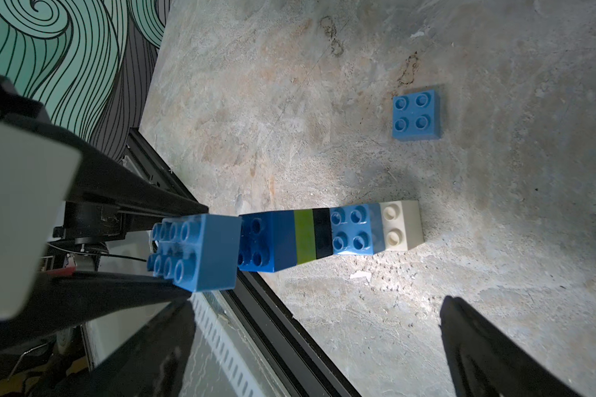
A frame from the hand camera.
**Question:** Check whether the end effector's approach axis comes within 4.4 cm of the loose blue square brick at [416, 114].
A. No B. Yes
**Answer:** A

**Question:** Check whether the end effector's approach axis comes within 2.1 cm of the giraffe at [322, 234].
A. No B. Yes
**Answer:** A

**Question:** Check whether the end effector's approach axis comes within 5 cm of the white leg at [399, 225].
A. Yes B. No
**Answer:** B

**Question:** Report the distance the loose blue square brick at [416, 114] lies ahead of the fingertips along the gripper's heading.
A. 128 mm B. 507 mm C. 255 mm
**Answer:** A

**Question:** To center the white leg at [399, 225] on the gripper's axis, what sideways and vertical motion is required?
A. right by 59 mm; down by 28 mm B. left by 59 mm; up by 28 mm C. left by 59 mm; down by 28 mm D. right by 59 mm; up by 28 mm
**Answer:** A

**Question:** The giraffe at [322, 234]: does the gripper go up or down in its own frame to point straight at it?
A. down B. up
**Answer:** A

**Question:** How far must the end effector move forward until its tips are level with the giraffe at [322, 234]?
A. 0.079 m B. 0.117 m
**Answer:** A

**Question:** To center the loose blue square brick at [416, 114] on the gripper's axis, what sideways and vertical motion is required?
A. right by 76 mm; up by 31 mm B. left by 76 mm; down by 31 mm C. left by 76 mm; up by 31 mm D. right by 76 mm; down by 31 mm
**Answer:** A

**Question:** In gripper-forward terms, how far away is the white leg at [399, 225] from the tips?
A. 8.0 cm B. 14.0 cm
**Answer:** A

